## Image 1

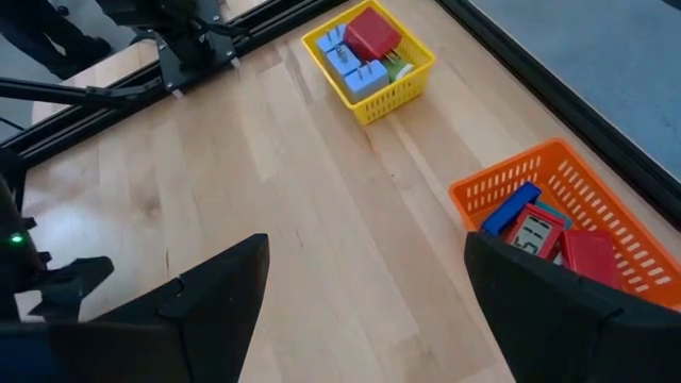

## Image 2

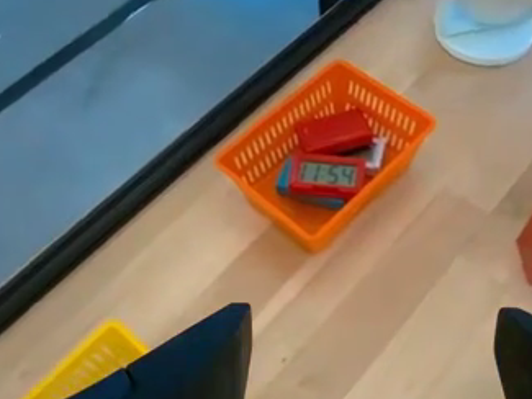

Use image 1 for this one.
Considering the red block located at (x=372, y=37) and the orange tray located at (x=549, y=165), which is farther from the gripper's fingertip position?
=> red block
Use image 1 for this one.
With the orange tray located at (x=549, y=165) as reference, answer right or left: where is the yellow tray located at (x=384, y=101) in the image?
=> left
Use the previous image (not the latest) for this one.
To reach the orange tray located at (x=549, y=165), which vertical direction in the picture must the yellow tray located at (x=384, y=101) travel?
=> down
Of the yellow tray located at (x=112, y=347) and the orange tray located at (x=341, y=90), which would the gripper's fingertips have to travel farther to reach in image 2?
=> orange tray
